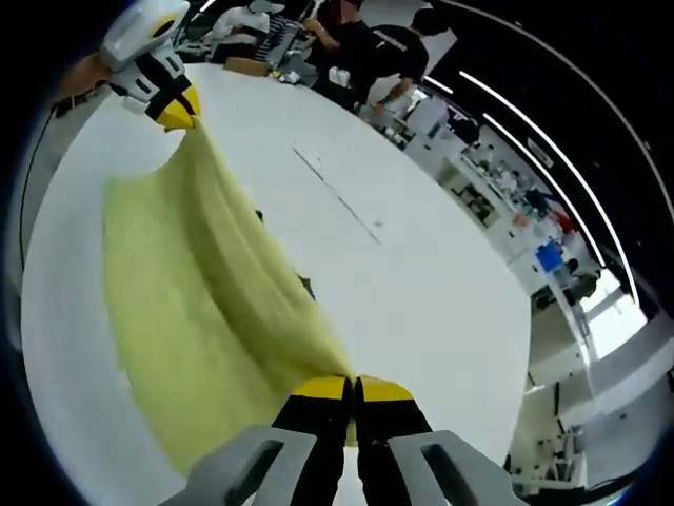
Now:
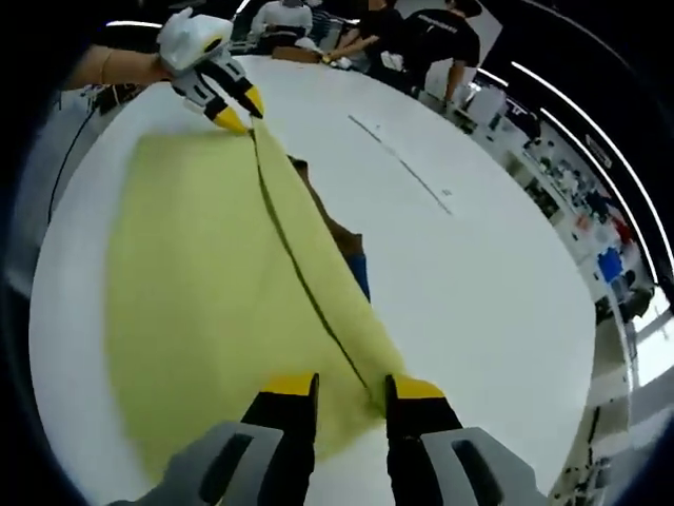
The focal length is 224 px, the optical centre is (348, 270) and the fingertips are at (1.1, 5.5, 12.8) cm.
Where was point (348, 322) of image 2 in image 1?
[307, 334]
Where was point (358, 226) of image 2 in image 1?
[306, 268]
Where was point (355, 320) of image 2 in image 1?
[315, 331]
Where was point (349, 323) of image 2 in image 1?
[308, 334]
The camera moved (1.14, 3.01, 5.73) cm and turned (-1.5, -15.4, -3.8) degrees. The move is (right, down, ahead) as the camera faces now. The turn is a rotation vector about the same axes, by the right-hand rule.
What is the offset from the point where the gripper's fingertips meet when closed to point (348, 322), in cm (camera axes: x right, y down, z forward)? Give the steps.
Match in image 1: (307, 334)
Lens distortion: too large to triangulate
Depth ≈ 13.9 cm
Right of the camera = (x - centre x) × depth / focal length = (348 - 348) × 13.9 / 224 = 0.0 cm
Down from the camera = (y - centre y) × depth / focal length = (322 - 270) × 13.9 / 224 = 3.2 cm
From the fingertips = (right, down, depth) - fingertips = (0.0, 3.2, 13.9) - (1.1, 5.5, 12.8) = (-1.1, -2.3, 1.1) cm
Between the fingers? no
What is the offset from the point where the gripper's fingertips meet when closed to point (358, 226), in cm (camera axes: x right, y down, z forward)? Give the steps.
Match in image 1: (306, 268)
Lens distortion: small
With the camera's turn undone = (306, 268) rotated by (1.5, 15.4, 3.8) degrees = (367, 261)
Disparity in y = 261 - 226 = 35 px
Pixels from centre = 261 - 270 = -9 px
Depth = (focal length × move down - pixels from centre × move ahead) / disparity = (224 × 3.01 - (-9) × 5.73) / 35 = (674.24 - (-51.57)) / 35 = 725.81 / 35 = 20.7 cm
Right of the camera ≈ 1.0 cm
Down from the camera ≈ -4.2 cm
From the fingertips = (right, down, depth) - fingertips = (1.0, -4.2, 20.7) - (1.1, 5.5, 12.8) = (-0.1, -9.7, 7.9) cm
Between the fingers? no
